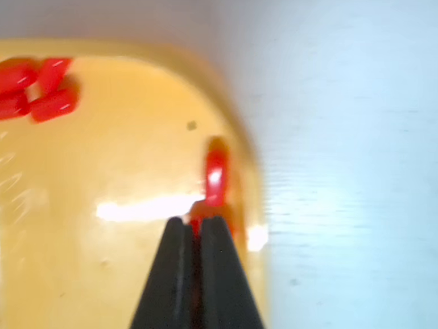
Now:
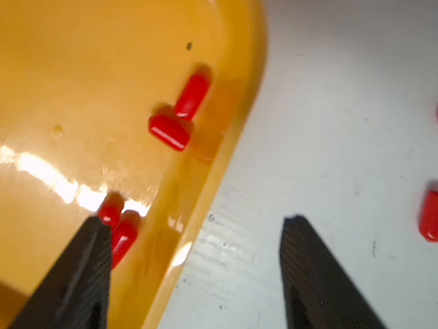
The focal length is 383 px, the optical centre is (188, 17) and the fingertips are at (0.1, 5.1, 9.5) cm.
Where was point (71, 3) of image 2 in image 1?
[61, 140]
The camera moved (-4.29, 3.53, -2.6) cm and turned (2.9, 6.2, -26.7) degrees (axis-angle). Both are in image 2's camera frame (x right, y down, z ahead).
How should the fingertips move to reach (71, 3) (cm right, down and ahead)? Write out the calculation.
Match in image 1: (61, 140)
Lens distortion: small
With the camera's turn undone = (61, 140) rotated by (-2.9, -6.2, 26.7) degrees = (-38, 83)
Disparity in x = -38 − 71 = -109 px
Pixels from centre = -38 − 188 = -226 px
Depth = (focal length × move right − pixels from centre × move ahead) / disparity = (383 × (-4.29) − (-226) × (-2.6)) / (-109) = (-1643.07 − 587.6) / (-109) = -2230.67 / (-109) = 20.5 cm
Right of the camera = (x − centre x) × depth / focal length = (71 − 188) × 20.5 / 383 = -6.3 cm
Down from the camera = (y − centre y) × depth / focal length = (3 − 17) × 20.5 / 383 = -0.7 cm
Offset = (right, down, depth) − fingertips = (-6.3, -0.7, 20.5) − (0.1, 5.1, 9.5) = (-6.4, -5.8, 11.0) cm
If I closed now, would that point be between the fingertips? no
